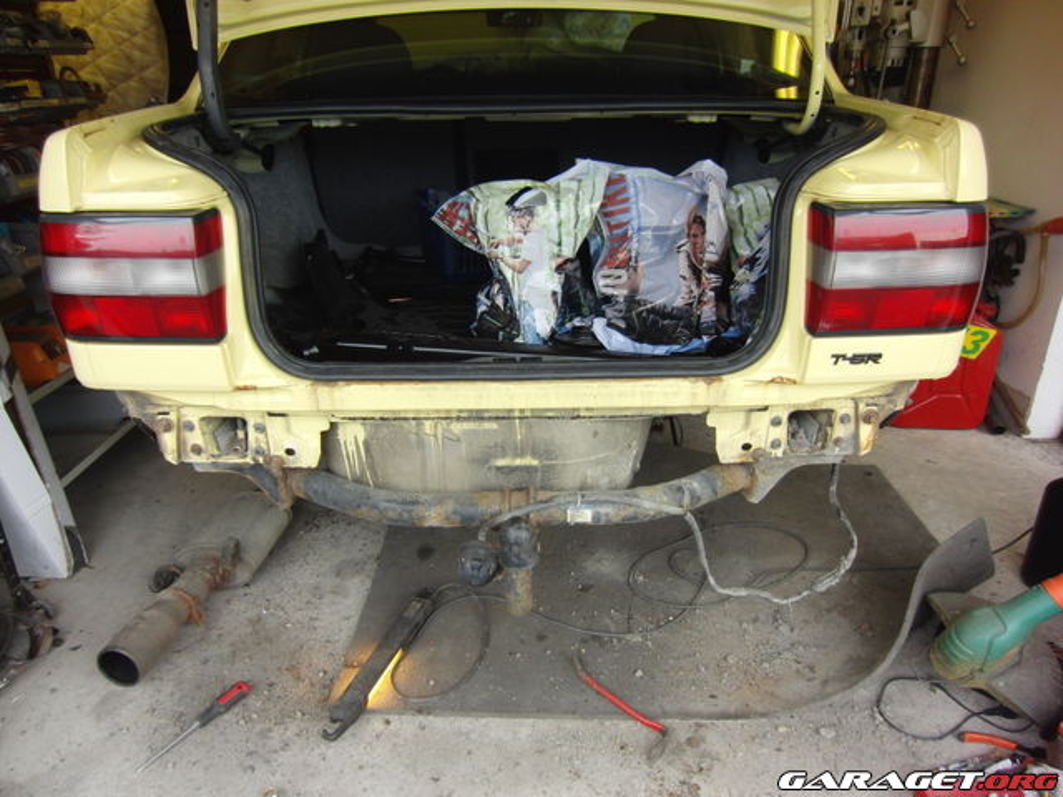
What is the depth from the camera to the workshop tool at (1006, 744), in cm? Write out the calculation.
Edges: (959, 733), (1045, 753)
Real size across the line of sight ≈ 15.6 cm
Size in pixels = √((1045 − 959)² + (753 − 733)²) = 88 px
Focal length ≈ 740 px
Depth = focal length × real size ÷ size in pixels = 740 × 15.6 ÷ 88 = 131.2 cm
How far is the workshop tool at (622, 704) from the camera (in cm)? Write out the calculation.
Edges: (579, 652), (665, 752)
Real size across the line of sight ≈ 25.4 cm
Size in pixels = √((665 − 579)² + (752 − 652)²) = 132 px
Depth = focal length × real size ÷ size in pixels = 740 × 25.4 ÷ 132 = 142.4 cm
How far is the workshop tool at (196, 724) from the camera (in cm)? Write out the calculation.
Edges: (138, 770), (249, 682)
Real size across the line of sight ≈ 26.1 cm
Size in pixels = √((249 − 138)² + (770 − 682)²) = 142 px
Depth = focal length × real size ÷ size in pixels = 740 × 26.1 ÷ 142 = 136.0 cm
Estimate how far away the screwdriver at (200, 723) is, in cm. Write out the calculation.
Edges: (138, 771), (249, 682)
Real size across the line of sight ≈ 26.3 cm
Size in pixels = √((249 − 138)² + (771 − 682)²) = 142 px
Depth = focal length × real size ÷ size in pixels = 740 × 26.3 ÷ 142 = 137.1 cm
